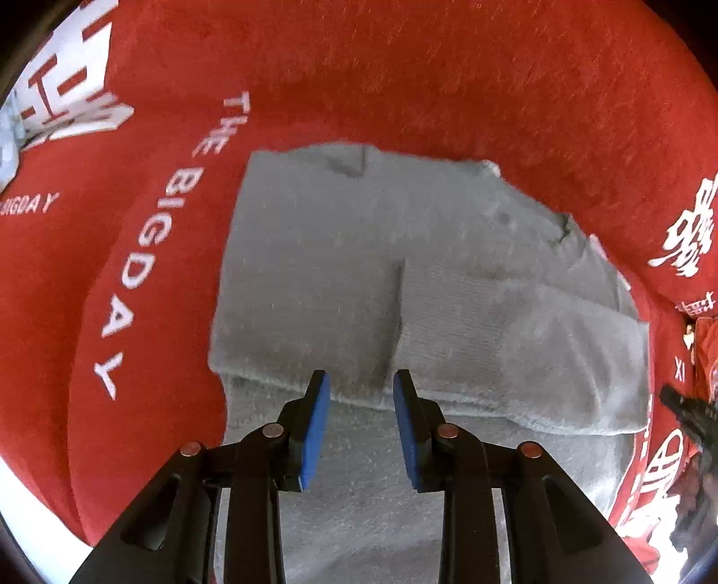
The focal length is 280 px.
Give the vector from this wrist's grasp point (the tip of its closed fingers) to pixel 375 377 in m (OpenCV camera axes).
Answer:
(0.009, 0.006, 0.025)

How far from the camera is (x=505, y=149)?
21.1 centimetres

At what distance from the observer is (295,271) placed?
0.542 ft

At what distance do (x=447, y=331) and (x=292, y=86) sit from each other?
0.249m

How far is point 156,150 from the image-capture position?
0.689 ft

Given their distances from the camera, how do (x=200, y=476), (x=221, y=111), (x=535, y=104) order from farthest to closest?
(x=221, y=111) > (x=535, y=104) > (x=200, y=476)

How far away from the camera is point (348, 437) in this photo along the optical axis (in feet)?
0.478

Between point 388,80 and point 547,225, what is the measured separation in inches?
8.58

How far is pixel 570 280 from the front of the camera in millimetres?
226

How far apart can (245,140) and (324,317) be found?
203 mm

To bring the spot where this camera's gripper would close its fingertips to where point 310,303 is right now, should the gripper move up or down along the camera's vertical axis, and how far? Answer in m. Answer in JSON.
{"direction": "up", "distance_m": 0.036}

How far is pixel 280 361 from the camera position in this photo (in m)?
0.148

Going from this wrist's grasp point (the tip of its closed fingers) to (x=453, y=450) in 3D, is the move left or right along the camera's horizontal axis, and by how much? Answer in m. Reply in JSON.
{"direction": "right", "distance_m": 0.028}

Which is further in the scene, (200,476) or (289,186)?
(289,186)

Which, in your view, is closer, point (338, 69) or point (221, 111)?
point (338, 69)

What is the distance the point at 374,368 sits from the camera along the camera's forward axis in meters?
0.157

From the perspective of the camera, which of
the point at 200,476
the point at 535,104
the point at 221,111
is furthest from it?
the point at 221,111

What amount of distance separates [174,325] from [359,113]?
0.789 ft

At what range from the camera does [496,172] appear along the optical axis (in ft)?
0.788

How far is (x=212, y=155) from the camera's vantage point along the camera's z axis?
0.212 meters

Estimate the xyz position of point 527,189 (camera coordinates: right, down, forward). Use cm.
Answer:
(19.0, -13.3, 25.2)

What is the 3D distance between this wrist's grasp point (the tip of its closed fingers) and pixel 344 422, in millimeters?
37

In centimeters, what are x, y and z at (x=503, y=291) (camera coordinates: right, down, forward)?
(10.7, -1.1, 18.7)

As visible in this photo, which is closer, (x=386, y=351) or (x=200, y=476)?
(x=200, y=476)

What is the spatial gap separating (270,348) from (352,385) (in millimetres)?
51

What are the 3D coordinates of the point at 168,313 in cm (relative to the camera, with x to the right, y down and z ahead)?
(-13.9, 0.5, 16.6)

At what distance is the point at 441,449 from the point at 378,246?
13.6cm
